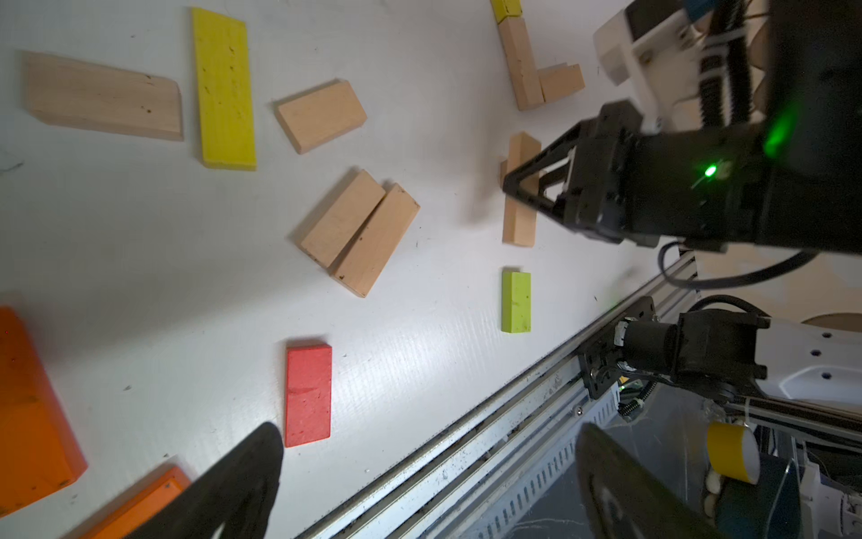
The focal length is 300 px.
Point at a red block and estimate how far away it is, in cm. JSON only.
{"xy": [310, 360], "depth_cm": 20.6}
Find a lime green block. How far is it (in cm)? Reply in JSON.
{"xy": [516, 281], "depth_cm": 31.2}
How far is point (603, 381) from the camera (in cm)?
38.7
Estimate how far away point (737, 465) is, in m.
0.528
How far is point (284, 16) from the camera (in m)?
0.219
